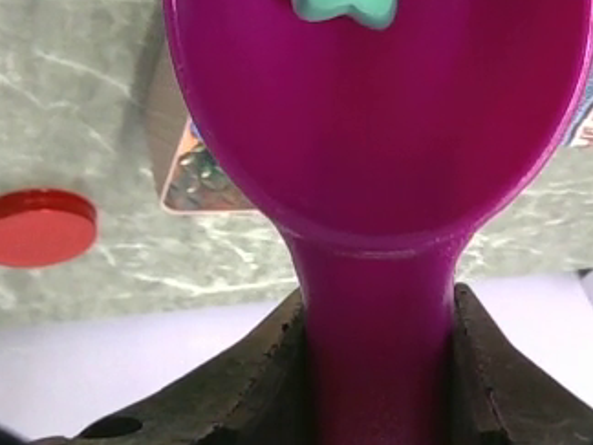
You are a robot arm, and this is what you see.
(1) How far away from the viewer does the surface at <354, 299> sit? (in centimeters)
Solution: 10.7 cm
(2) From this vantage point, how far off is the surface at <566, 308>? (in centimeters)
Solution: 80.4 cm
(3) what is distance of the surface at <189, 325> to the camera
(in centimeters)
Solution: 63.1 cm
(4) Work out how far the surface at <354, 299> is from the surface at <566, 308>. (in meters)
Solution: 0.765 m
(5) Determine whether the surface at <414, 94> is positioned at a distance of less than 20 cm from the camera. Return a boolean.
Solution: true
